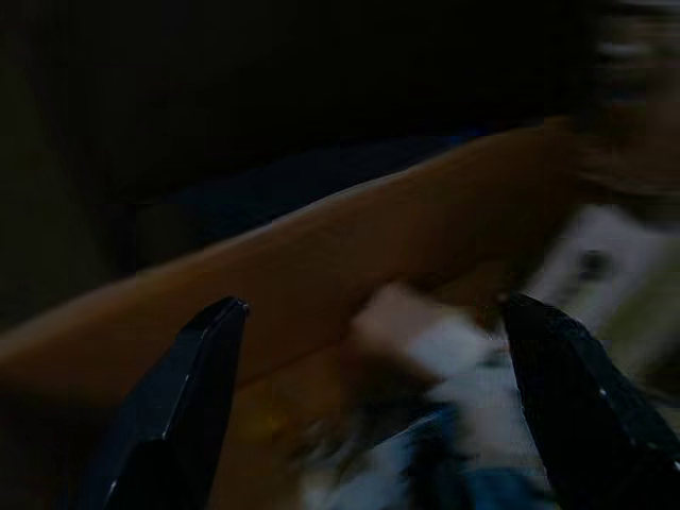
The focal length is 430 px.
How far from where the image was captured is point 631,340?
0.937 ft

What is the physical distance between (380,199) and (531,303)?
19.6 centimetres

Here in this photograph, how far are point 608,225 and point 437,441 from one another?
0.605ft

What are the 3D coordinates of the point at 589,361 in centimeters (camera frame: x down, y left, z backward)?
(1.9, -4.4, -7.7)

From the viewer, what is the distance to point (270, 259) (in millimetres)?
270

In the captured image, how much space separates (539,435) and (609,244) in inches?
9.79

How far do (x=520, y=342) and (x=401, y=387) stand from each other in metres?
0.253

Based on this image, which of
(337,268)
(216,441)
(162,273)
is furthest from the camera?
(337,268)

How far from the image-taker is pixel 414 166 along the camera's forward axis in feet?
0.954

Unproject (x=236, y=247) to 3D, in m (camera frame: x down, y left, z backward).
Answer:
(-0.004, 0.062, -0.249)

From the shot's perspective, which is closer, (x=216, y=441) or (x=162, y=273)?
(x=216, y=441)

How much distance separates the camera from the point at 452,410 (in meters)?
0.282

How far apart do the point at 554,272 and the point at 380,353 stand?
143 millimetres

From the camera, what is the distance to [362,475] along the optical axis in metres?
0.295

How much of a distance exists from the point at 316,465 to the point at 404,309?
0.134 metres

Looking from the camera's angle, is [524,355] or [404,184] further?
[404,184]

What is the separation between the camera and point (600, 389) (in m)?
0.072

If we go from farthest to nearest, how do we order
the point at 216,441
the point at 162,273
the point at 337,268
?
the point at 337,268, the point at 162,273, the point at 216,441

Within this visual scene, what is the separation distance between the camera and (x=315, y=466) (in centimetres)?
32.1

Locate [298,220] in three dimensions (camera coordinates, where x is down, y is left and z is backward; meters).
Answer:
(-0.020, 0.027, -0.259)

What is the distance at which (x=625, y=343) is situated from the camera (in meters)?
0.288

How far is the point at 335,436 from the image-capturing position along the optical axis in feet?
1.095

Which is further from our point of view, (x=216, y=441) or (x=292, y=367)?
(x=292, y=367)
